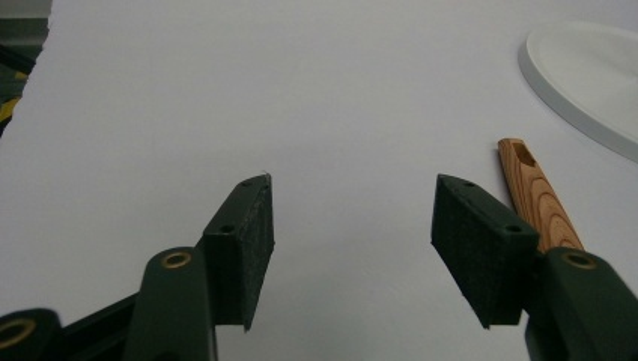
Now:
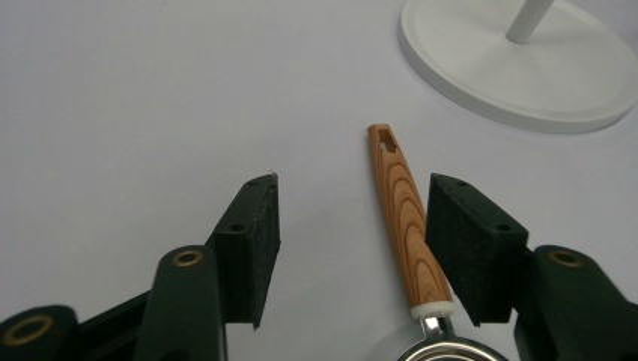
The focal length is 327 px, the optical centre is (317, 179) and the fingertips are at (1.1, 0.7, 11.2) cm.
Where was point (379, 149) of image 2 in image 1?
[517, 162]
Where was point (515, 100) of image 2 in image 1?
out of view
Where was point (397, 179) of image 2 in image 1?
[542, 193]
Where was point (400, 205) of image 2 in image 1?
[549, 220]
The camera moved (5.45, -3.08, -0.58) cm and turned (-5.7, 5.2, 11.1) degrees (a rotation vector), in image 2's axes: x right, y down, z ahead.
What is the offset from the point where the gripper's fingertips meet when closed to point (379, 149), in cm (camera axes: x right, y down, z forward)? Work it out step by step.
In image 1: (517, 162)
Lens distortion: small
With the camera's turn undone = (517, 162) rotated by (5.7, -5.2, -11.1) degrees = (471, 97)
Parallax in x = 471 - 379 = 92 px
Pixels from centre = 471 - 317 = 154 px
Depth = (focal length · move right - pixels from centre · move ahead) / parallax = (327 · 5.45 - 154 · (-0.58)) / 92 = (1782.15 - (-89.32)) / 92 = 1871.47 / 92 = 20.3 cm
Right of the camera = (x - centre x) · depth / focal length = (379 - 317) · 20.3 / 327 = 3.8 cm
Down from the camera = (y - centre y) · depth / focal length = (149 - 179) · 20.3 / 327 = -1.9 cm
Offset = (right, down, depth) - fingertips = (3.8, -1.9, 20.3) - (1.1, 0.7, 11.2) = (2.7, -2.6, 9.1) cm
Between the fingers? no
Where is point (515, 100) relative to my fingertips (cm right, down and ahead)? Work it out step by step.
In image 1: out of view, so can't triangulate
Depth by eye ≈ 24.2 cm
Right of the camera ≈ 14.8 cm
Down from the camera ≈ -6.0 cm
Offset = (right, down, depth) - fingertips = (14.8, -6.0, 24.2) - (1.1, 0.7, 11.2) = (13.7, -6.7, 13.0) cm
Between the fingers? no
